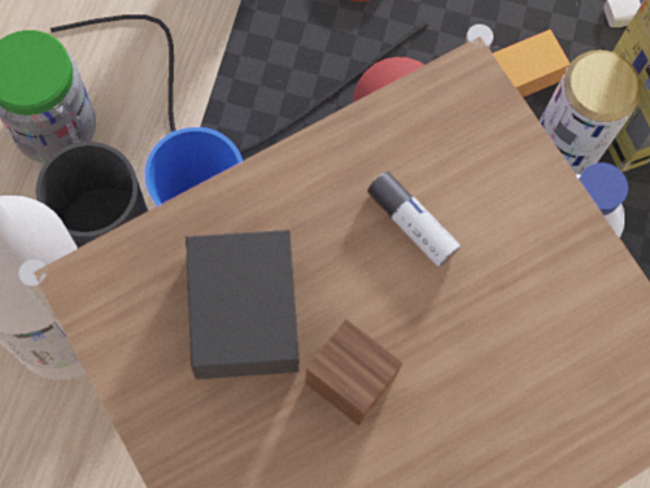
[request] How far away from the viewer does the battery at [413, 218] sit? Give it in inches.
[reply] 21.3
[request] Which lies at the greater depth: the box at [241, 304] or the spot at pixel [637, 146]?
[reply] spot at pixel [637, 146]
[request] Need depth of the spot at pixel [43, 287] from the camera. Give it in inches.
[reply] 21.2
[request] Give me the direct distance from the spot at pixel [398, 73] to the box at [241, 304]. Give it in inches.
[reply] 15.2
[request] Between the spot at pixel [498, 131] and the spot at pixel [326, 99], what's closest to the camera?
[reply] spot at pixel [498, 131]
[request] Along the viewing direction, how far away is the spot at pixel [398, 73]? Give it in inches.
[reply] 33.6
